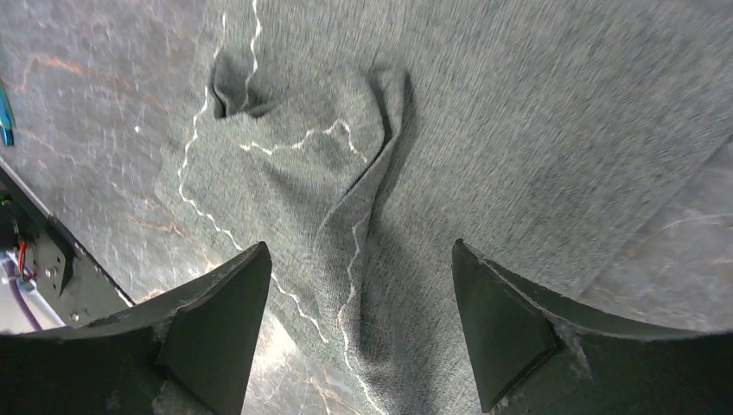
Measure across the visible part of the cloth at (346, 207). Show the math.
Physical size ≈ 29.6 cm
Edges: (169, 207), (659, 207)
Apparent size = 659 - 169 = 490 px
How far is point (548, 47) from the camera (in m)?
0.155
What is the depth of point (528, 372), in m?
0.081
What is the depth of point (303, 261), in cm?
23.0
